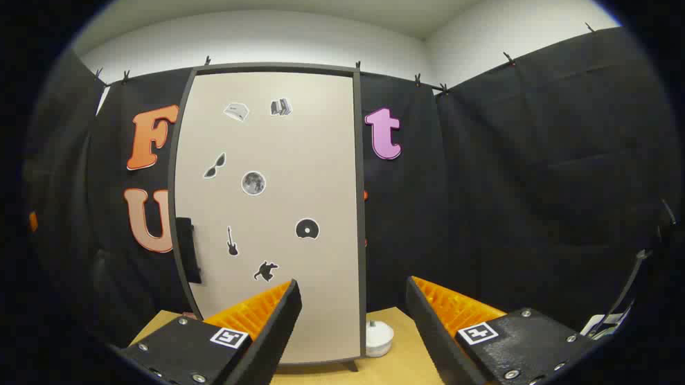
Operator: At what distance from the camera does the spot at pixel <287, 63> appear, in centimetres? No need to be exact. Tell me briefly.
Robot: That's 42 cm.
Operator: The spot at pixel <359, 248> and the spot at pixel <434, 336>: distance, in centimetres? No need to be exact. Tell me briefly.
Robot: About 36 cm, straight-line.
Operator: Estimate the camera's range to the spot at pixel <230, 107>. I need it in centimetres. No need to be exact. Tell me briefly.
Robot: Roughly 39 cm.
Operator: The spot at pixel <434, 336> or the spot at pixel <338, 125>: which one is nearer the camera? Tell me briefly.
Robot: Should be the spot at pixel <434, 336>.
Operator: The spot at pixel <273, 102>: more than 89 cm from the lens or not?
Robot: no
